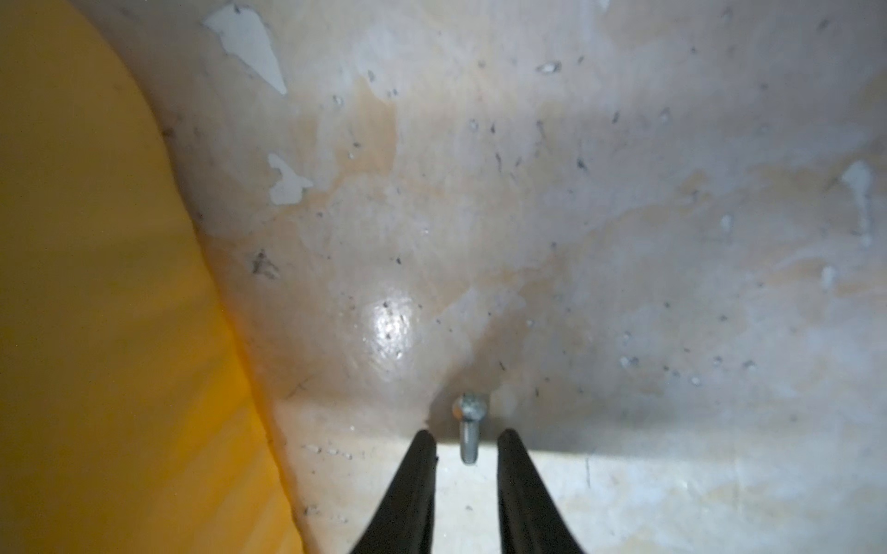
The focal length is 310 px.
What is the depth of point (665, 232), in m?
0.075
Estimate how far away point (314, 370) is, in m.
0.094
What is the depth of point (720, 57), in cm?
6.4
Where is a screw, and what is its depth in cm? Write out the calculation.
Position in the image: (469, 406)
Edges: (460, 453), (472, 393)
Span in the image = sqrt((472 - 460)^2 + (453 - 393)^2) = 61 px
Actual span: about 1.9 cm
Depth = focal length * actual span / span in the image = 310 * 1.9 / 61 = 9.7 cm
